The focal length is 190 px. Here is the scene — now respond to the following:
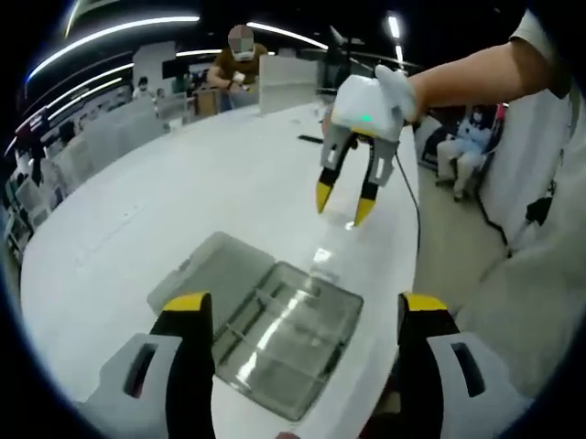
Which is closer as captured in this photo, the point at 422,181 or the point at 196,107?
the point at 422,181

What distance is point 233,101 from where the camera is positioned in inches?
48.25

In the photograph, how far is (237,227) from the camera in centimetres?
34.1

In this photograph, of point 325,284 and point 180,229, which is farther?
point 180,229

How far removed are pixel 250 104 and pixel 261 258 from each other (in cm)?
143.4

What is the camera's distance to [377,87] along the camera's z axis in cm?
14.4

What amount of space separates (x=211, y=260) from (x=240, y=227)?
92 millimetres

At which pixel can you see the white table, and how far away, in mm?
[165,183], 443 mm

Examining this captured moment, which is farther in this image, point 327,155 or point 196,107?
point 196,107

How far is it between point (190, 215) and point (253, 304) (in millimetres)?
248

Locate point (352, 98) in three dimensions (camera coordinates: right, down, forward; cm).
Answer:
(4.8, -10.8, 15.7)

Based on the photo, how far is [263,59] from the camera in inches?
31.95

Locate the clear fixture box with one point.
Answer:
[284, 334]

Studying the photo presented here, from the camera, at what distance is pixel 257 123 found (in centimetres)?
87.0

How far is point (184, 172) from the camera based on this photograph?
0.487 m

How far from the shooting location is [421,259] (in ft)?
4.228

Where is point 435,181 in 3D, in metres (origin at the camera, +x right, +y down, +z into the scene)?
(1.926, -0.447, 2.299)

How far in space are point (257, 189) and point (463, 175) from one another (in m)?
2.466

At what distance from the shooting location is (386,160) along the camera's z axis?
8.50 inches
